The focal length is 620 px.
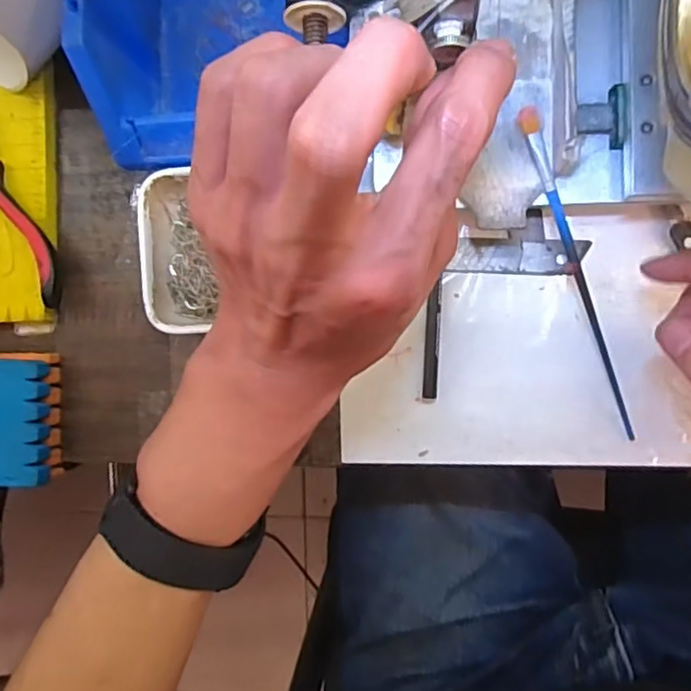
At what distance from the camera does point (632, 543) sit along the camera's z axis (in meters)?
0.48

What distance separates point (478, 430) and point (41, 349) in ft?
0.81

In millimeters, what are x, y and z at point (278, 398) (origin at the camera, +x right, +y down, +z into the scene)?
(-24, 19, 221)

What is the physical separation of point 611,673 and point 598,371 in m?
0.21

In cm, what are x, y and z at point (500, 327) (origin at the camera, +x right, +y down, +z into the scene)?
(7.9, -0.9, 31.7)

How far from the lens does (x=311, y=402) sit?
22.6 centimetres

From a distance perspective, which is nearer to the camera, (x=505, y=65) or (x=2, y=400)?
(x=505, y=65)

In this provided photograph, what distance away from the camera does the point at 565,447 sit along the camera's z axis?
1.037ft

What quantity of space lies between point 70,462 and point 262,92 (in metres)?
0.28

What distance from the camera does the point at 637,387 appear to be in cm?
31.0

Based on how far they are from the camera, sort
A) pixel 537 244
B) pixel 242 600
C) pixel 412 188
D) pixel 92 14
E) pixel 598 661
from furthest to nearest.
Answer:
1. pixel 242 600
2. pixel 598 661
3. pixel 537 244
4. pixel 92 14
5. pixel 412 188

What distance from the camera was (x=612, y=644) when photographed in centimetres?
40.5

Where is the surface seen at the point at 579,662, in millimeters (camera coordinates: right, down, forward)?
(149, 202, 409)

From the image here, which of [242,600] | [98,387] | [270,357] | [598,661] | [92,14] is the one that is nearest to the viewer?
[270,357]

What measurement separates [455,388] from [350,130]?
0.712 ft

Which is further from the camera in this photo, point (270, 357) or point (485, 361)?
point (485, 361)

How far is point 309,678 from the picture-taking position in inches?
19.37

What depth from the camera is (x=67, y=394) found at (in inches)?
13.72

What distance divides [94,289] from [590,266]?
0.26 metres

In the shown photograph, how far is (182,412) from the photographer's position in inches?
9.27

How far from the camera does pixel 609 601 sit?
0.43m

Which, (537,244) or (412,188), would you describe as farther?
(537,244)

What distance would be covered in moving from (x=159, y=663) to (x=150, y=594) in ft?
0.12
